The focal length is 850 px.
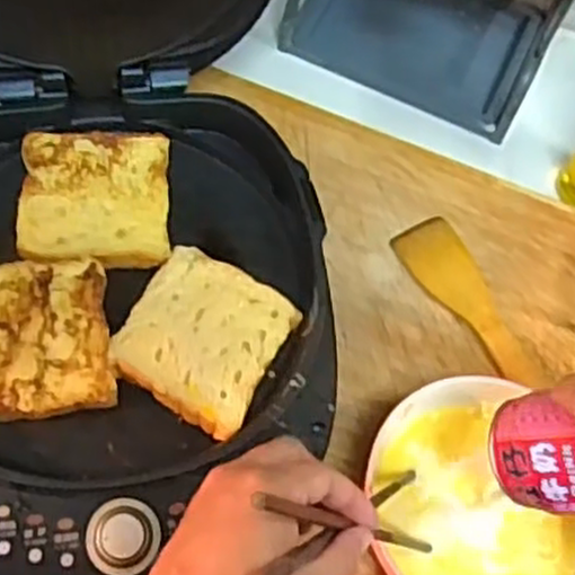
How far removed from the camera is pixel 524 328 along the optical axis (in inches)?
25.75

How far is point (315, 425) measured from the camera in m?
0.532

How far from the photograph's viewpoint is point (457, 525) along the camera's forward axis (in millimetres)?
554

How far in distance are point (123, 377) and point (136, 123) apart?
0.205 meters

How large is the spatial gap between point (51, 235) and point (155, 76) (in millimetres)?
149

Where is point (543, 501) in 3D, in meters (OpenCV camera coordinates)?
(0.129, 0.108, 0.446)

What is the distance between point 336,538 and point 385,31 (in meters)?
0.551

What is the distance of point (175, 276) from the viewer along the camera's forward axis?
57.6 centimetres

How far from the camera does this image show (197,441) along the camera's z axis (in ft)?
1.769

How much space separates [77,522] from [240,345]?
14.9 cm

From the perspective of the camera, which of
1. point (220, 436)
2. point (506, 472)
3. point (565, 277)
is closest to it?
point (506, 472)

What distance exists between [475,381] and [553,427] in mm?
136

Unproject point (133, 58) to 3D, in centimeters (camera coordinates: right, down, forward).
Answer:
(-11.3, -16.8, 60.5)

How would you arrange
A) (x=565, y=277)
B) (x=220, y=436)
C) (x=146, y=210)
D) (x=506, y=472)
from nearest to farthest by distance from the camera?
(x=506, y=472), (x=220, y=436), (x=146, y=210), (x=565, y=277)

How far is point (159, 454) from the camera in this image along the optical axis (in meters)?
0.531

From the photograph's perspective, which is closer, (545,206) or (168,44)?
(168,44)

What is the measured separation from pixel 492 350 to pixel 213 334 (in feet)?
0.709

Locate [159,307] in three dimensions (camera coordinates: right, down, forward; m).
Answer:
(-0.086, 0.013, 0.565)

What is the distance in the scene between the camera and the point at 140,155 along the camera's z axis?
0.618 m

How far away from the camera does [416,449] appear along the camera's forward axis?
575mm

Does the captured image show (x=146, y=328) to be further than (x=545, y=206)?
No

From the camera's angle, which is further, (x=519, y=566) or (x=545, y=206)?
(x=545, y=206)

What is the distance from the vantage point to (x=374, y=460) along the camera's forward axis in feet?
1.799
